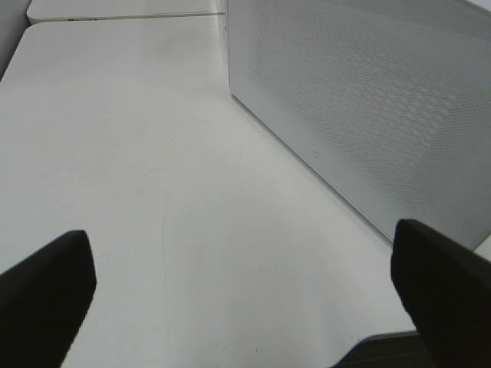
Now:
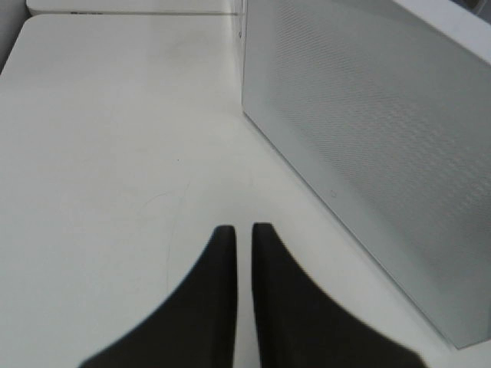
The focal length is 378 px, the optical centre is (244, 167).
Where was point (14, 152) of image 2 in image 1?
[17, 139]
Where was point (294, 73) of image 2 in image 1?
[272, 42]
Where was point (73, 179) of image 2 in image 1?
[72, 159]
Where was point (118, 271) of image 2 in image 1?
[116, 235]
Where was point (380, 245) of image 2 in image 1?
[363, 197]
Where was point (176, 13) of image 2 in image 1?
[166, 16]
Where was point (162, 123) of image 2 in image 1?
[155, 108]
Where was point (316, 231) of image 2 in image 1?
[304, 193]
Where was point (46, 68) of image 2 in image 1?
[45, 68]
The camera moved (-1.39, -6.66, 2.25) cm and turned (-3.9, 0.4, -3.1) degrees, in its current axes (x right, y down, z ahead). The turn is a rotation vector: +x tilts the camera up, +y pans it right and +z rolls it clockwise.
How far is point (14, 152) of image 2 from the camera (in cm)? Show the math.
In image 1: (17, 139)
Lens distortion: small
Without the rotation = (17, 139) rotated by (3.9, -0.4, 3.1) degrees = (14, 100)
Parallax in y = 100 - 152 = -52 px
Pixels from centre = 100 - 167 = -67 px
Depth = (focal length × move down - pixels from centre × move ahead) / parallax = (378 × (-6.66) - (-67) × 2.25) / (-52) = (-2517.48 - (-150.75)) / (-52) = -2366.73 / (-52) = 45.5 cm
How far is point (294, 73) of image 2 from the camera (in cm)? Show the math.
In image 1: (272, 42)
Lens distortion: small
Without the rotation = (272, 42) rotated by (3.9, -0.4, 3.1) degrees = (278, 15)
Parallax in y = 15 - 73 = -58 px
Pixels from centre = 15 - 167 = -152 px
Depth = (focal length × move down - pixels from centre × move ahead) / parallax = (378 × (-6.66) - (-152) × 2.25) / (-58) = (-2517.48 - (-342)) / (-58) = -2175.48 / (-58) = 37.5 cm
